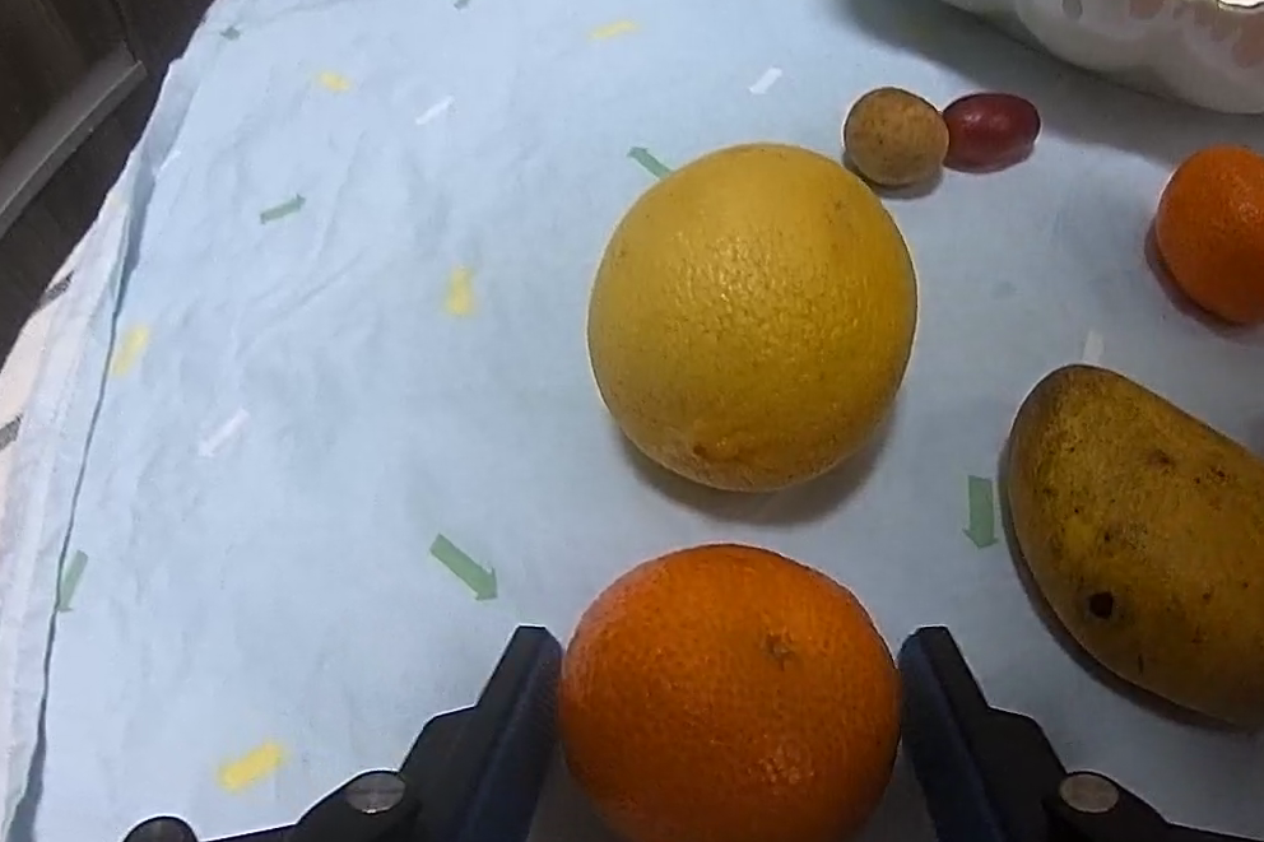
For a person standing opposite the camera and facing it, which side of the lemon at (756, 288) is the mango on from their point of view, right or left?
left
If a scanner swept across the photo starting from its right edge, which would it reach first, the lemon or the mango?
the mango
